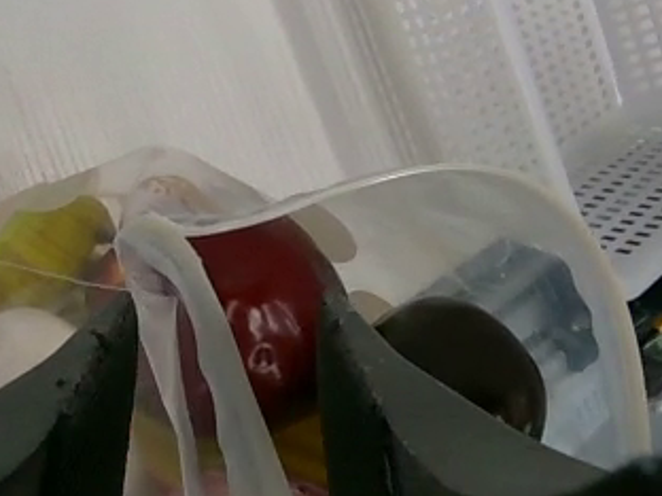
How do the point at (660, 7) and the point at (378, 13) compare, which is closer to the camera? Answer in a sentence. The point at (378, 13) is closest.
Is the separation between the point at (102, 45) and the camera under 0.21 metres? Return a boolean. false
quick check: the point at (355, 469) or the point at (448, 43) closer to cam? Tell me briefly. Going with the point at (355, 469).
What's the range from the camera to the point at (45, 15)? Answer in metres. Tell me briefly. 0.346 metres from the camera.
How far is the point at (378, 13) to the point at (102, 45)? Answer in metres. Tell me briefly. About 0.177 metres.
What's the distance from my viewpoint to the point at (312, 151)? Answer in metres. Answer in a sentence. It's about 0.446 metres away.
